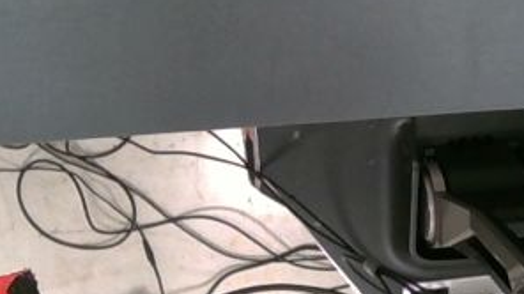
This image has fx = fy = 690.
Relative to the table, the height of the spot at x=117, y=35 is 0.0 centimetres.
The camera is 26.0 centimetres above the table.
